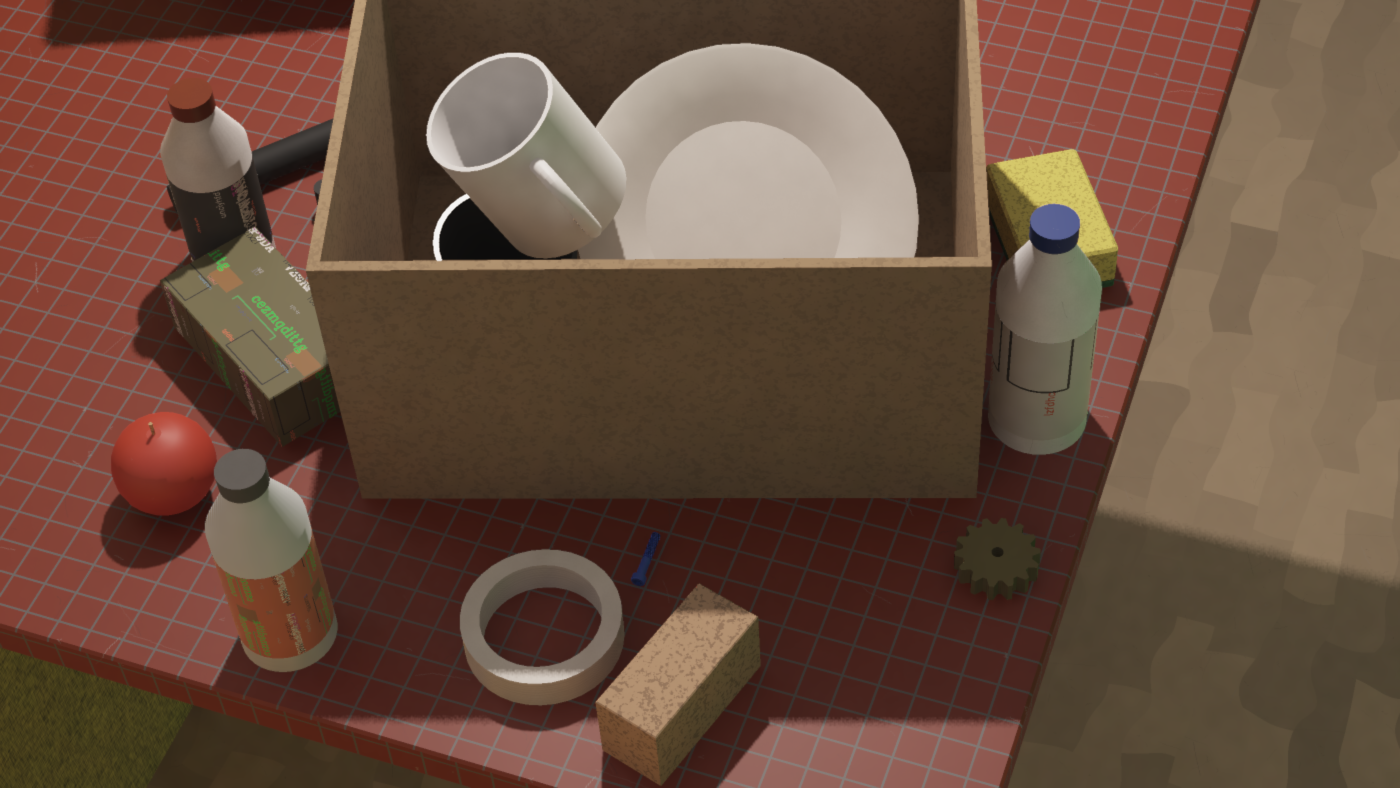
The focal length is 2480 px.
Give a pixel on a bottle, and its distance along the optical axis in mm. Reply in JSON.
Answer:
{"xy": [210, 171], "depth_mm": 1663}

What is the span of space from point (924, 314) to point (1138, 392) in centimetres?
142.1

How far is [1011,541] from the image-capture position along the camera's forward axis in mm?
1557

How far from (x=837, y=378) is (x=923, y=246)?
0.256 meters

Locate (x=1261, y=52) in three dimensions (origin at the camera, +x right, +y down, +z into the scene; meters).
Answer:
(0.722, -0.439, 3.186)

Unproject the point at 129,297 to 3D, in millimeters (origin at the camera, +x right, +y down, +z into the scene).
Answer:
(-402, -68, 1746)

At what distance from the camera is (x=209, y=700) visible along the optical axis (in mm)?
1545

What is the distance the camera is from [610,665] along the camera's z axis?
152.1cm

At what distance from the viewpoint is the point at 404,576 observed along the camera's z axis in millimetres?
1579

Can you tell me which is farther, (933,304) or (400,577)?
(400,577)

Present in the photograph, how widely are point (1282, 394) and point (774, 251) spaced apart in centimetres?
136.4

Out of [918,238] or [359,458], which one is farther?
[918,238]

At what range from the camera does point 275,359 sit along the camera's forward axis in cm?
163.5

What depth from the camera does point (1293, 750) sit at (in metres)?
2.525

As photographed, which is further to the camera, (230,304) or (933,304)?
(230,304)

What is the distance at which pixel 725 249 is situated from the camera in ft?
5.266

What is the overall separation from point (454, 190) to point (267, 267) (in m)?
0.169

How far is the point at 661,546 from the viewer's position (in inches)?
62.41
